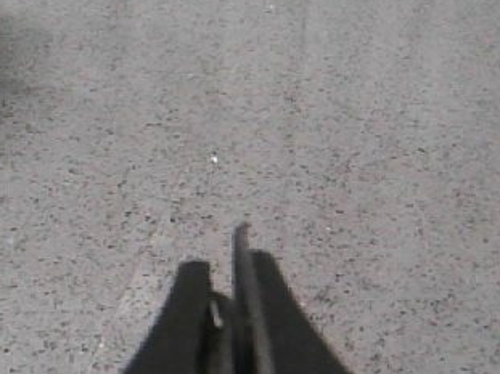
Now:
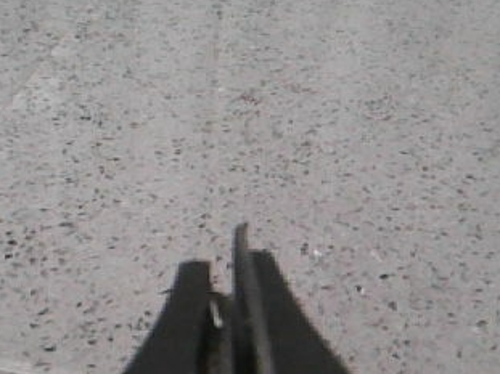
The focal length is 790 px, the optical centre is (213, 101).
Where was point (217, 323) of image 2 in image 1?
on the gripper
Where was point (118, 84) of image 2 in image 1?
hidden
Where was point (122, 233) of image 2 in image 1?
out of view
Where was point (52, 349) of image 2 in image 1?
out of view
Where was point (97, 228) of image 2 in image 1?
out of view
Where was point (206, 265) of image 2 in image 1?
on the gripper
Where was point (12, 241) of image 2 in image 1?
out of view
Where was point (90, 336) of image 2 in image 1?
out of view
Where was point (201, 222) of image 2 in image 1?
out of view
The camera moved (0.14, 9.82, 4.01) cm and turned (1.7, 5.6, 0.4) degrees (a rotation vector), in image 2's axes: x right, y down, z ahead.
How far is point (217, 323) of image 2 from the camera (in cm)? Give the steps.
Match in image 1: it moves with the camera, so can't triangulate
Depth by eye: about 9.5 cm
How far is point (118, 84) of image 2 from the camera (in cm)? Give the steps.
Match in image 1: hidden, so can't triangulate
Depth by eye: about 31.1 cm
